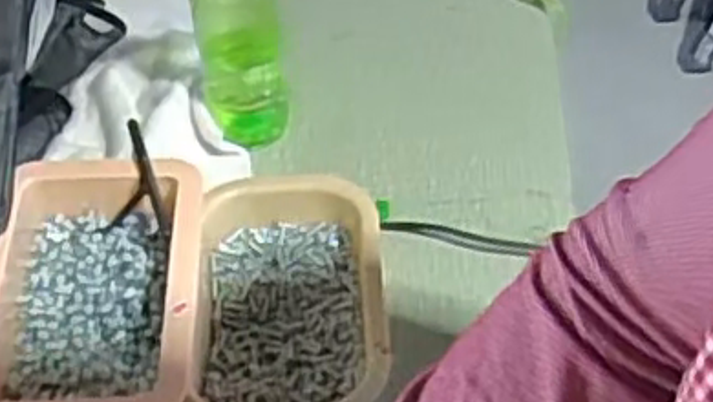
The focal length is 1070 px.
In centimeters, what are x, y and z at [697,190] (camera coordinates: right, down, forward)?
(11.9, -0.4, 36.7)

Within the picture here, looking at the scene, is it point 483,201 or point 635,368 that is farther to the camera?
point 483,201

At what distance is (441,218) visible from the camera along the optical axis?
835mm

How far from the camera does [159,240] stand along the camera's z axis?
0.729 metres

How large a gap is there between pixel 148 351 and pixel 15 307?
0.316 feet

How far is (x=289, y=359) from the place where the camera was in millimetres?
703

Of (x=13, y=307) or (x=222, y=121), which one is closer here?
(x=13, y=307)

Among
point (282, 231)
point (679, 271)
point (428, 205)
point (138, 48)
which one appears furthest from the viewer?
point (138, 48)

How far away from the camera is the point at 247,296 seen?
74.0 cm

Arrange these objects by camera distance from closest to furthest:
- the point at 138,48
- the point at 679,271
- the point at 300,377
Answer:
the point at 679,271 < the point at 300,377 < the point at 138,48

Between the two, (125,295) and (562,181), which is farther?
(562,181)

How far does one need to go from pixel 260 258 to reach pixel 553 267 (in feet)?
1.245

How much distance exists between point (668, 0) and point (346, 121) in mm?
1706

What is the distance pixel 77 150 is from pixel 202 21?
0.150m

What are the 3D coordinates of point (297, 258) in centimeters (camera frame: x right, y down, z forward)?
(-4.2, 4.1, 75.5)

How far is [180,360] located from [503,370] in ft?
0.931

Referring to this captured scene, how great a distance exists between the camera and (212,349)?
71.0 cm

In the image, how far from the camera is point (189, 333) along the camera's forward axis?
64.2cm

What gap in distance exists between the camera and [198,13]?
845 millimetres

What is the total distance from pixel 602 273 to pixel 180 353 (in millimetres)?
322

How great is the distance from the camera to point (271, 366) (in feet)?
2.297

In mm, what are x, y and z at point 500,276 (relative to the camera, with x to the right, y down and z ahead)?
(107, 57, 790)

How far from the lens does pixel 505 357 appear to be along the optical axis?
15.61 inches
